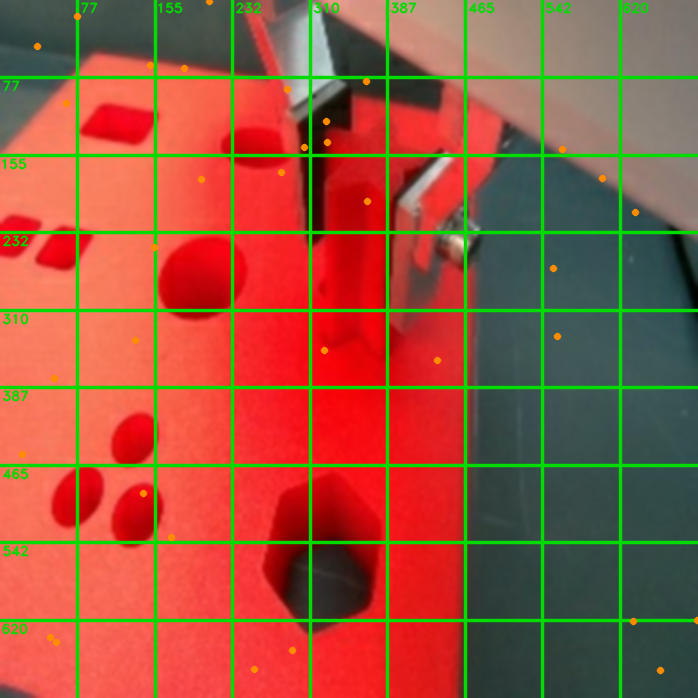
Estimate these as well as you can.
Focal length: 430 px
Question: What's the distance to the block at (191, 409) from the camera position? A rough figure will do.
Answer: Roughly 6 in

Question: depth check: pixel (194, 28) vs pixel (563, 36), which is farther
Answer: Pixel (194, 28)

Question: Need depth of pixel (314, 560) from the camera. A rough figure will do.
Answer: Roughly 7 in

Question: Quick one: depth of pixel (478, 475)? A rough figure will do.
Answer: Roughly 8 in

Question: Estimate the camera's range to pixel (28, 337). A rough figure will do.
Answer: Roughly 6 in

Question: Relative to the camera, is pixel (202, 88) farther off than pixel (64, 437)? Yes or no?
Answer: Yes

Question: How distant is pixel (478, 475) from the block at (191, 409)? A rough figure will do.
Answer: Roughly 5 in

